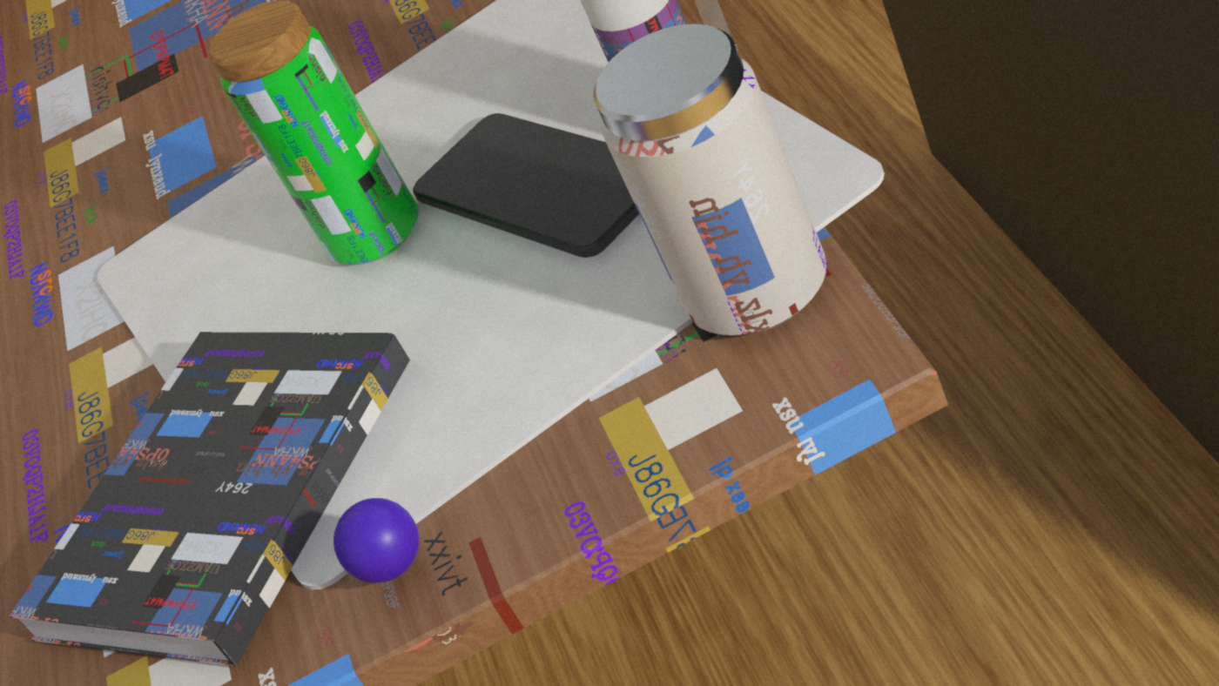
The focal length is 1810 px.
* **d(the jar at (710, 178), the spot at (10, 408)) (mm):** 500
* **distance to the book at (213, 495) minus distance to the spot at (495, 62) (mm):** -243
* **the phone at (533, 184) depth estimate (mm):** 1031
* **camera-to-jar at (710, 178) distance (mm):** 816
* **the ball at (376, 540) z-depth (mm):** 830
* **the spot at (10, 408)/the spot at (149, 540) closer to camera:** spot at (149, 540)
